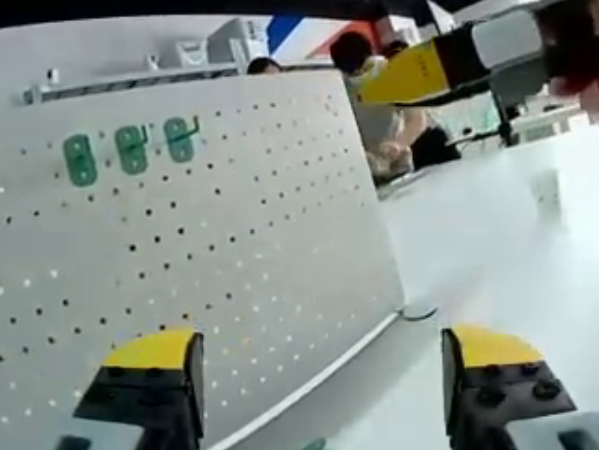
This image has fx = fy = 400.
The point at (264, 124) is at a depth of 435 mm.
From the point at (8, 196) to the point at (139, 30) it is 3110 mm.
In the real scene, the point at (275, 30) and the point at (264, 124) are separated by 3901 mm, point to point.
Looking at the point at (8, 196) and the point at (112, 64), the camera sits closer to the point at (8, 196).
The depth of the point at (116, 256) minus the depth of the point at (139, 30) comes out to -2425 mm.
